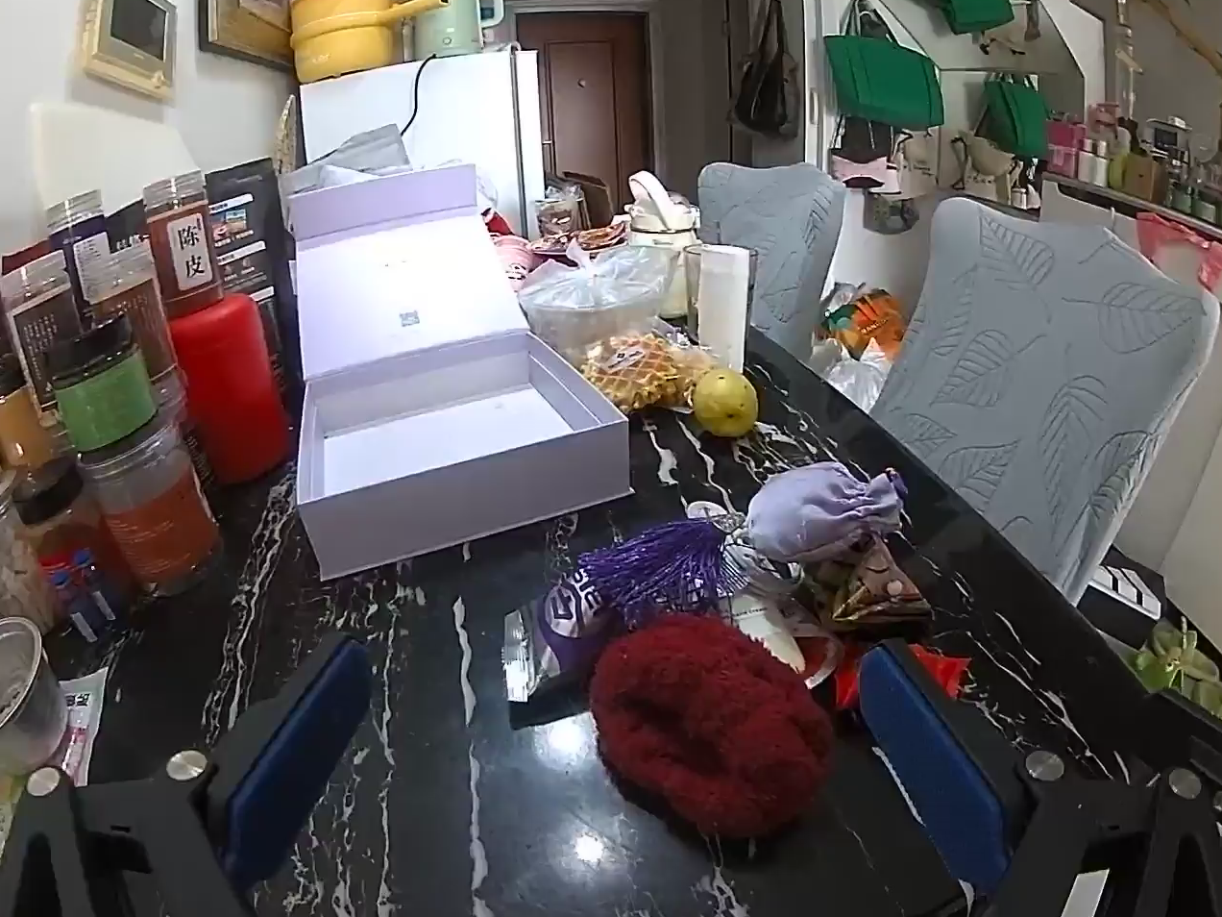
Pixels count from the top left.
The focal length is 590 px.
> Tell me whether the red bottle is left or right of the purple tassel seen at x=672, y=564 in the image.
left
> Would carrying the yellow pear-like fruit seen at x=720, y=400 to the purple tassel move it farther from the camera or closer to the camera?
closer
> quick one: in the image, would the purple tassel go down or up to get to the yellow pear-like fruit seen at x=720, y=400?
up
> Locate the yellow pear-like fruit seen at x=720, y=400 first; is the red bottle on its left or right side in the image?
left
